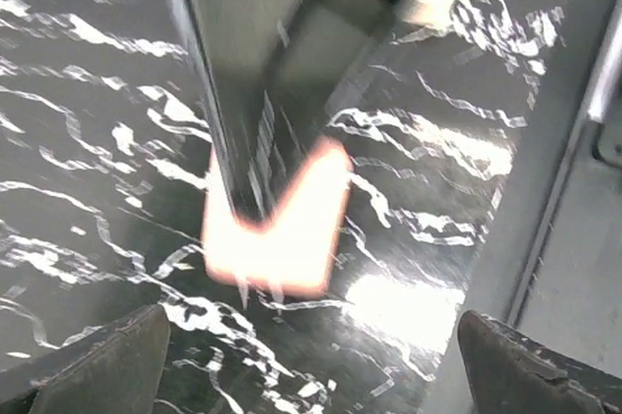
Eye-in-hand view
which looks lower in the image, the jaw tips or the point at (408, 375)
the point at (408, 375)
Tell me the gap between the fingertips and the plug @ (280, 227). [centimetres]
approx. 3.3 cm
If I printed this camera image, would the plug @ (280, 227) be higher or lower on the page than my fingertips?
higher
